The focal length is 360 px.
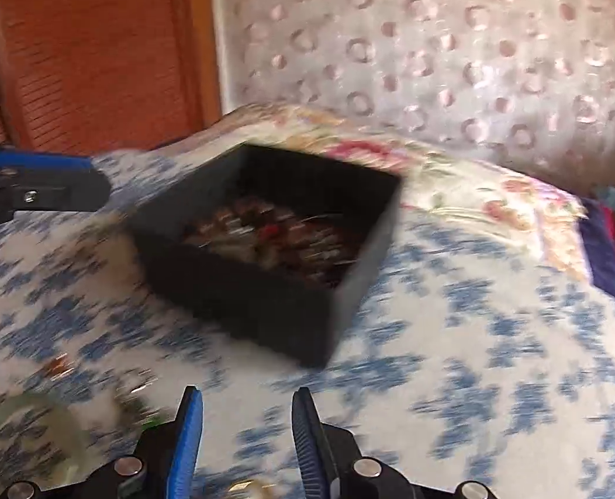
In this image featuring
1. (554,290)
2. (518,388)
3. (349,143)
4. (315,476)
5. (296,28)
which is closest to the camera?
(315,476)

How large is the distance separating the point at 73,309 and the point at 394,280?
0.702 ft

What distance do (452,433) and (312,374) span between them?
0.08 m

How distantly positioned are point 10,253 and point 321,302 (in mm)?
296

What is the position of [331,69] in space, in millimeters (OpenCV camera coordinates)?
(172, -1047, 1912)

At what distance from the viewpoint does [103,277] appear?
8.86 inches

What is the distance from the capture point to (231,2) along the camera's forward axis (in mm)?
1827

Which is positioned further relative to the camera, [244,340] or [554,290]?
[554,290]

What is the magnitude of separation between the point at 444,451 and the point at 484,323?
94mm

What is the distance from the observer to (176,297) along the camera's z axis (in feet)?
0.65

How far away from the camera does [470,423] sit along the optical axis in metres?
0.15

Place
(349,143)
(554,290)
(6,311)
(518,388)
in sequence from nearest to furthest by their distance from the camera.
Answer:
1. (518,388)
2. (6,311)
3. (554,290)
4. (349,143)

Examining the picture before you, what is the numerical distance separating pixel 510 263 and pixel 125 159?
16.93 inches

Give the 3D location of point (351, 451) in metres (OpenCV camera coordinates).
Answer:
(0.013, 0.052, 0.083)

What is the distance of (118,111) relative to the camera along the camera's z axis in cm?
95.7

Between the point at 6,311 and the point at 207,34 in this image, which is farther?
the point at 207,34

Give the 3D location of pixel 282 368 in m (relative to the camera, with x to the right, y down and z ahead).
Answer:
(-0.012, 0.060, 0.175)

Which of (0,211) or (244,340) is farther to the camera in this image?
(244,340)

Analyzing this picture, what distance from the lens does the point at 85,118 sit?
33.45 inches

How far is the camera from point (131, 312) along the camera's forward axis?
0.20 meters

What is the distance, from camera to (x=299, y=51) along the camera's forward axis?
1.91m

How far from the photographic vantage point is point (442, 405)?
161 mm

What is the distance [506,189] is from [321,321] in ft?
3.71
